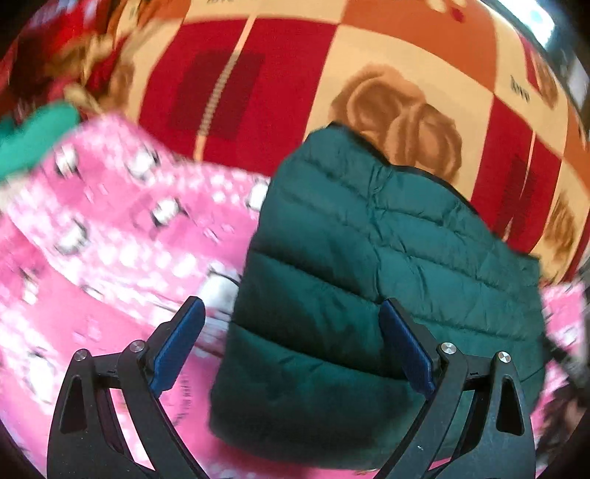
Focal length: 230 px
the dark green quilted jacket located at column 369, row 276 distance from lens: 12.3 centimeters
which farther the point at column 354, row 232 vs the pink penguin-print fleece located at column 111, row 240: the pink penguin-print fleece located at column 111, row 240
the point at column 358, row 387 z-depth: 9.0 centimeters
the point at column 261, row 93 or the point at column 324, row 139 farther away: the point at column 261, row 93
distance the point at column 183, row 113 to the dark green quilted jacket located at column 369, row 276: 31.8 centimeters
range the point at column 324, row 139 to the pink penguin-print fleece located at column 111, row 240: 22.0 centimeters
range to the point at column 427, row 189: 16.5 centimeters
